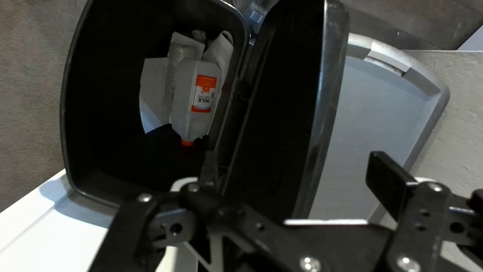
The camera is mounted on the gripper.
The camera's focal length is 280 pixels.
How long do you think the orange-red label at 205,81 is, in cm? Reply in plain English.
The overall length of the orange-red label at 205,81 works out to 10.1 centimeters.
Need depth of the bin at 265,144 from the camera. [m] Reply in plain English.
The distance between the lens and the bin at 265,144 is 0.380 meters.
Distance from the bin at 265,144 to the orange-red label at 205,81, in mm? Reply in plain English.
The actual distance between the orange-red label at 205,81 and the bin at 265,144 is close to 426 millimeters.
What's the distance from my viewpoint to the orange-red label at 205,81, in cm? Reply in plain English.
The orange-red label at 205,81 appears at a camera distance of 75.2 centimeters.
